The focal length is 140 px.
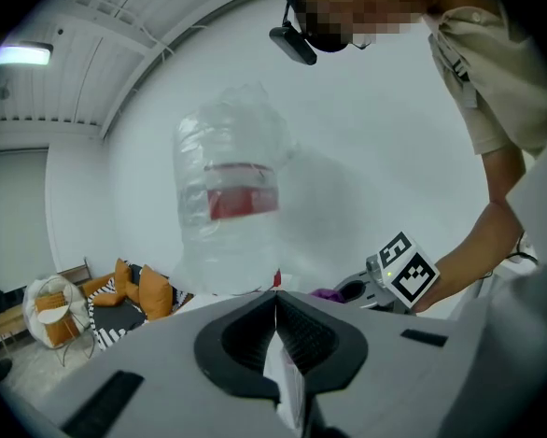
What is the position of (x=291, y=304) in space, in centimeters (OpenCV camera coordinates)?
(1.2, 5.8, 8.5)

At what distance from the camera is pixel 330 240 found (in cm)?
50.8

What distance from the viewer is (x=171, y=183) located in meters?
0.815

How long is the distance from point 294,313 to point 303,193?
47.5 centimetres

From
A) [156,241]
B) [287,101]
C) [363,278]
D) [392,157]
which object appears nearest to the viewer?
[363,278]

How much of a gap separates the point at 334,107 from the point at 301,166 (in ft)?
0.867

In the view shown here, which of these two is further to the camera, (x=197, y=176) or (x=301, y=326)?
(x=197, y=176)

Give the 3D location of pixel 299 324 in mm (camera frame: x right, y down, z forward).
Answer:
(16, 67, 77)

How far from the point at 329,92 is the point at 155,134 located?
1.253 metres

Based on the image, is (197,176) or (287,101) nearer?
(197,176)

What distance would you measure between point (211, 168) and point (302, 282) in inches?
21.62

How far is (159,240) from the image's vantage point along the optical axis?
98.9 centimetres

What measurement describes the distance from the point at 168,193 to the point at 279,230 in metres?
0.830

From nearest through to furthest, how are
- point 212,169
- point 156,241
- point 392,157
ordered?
point 212,169
point 392,157
point 156,241

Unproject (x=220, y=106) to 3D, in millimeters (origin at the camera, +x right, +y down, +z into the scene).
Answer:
(-114, -244, 248)

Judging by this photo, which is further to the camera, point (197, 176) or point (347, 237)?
point (347, 237)

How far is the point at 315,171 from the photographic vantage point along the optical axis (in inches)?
19.28

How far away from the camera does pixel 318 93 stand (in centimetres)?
42.8

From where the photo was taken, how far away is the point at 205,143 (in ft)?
0.834

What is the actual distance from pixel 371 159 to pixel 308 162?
0.225 metres

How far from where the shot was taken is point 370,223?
0.449 meters

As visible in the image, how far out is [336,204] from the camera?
0.483 meters

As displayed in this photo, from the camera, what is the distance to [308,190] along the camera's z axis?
51.0 cm
